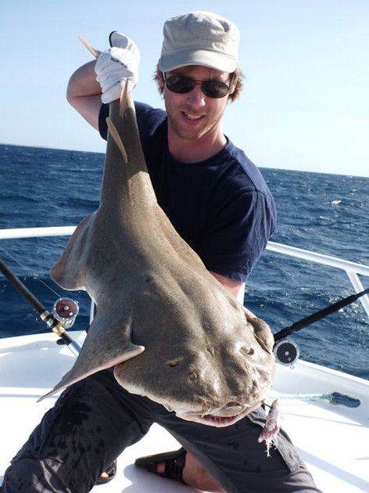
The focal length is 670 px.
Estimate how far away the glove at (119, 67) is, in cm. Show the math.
Endpoints: (116, 31), (108, 103)
Actual size ~ 14.9 cm
Size in pixels = sqrt((116 - 108)**2 + (103 - 31)**2) = 72 px
Distance from the camera = focal length * actual size / size in pixels = 670 * 14.9 / 72 = 138.7 cm
